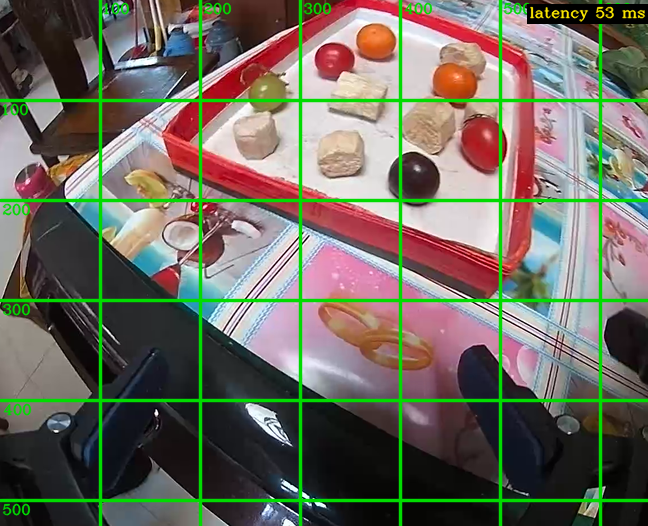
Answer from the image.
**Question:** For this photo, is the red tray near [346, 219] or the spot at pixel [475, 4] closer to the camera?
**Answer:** the red tray near [346, 219]

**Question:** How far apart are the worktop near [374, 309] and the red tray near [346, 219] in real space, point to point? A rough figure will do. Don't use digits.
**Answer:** forty-two millimetres

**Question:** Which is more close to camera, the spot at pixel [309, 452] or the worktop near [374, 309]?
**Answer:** the spot at pixel [309, 452]

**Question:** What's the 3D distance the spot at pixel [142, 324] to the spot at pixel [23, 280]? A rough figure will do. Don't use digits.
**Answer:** four hundred seventy-three millimetres

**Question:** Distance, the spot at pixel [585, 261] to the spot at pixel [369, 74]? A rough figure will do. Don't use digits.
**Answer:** two hundred sixteen millimetres

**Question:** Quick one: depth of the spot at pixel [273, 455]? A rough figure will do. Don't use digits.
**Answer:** one hundred seventeen millimetres

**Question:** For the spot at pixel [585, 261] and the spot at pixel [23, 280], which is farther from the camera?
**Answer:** the spot at pixel [23, 280]

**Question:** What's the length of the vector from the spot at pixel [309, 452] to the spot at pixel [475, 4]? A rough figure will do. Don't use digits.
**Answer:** six hundred sixty millimetres

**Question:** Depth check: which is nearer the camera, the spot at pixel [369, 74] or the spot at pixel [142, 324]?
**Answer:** the spot at pixel [142, 324]

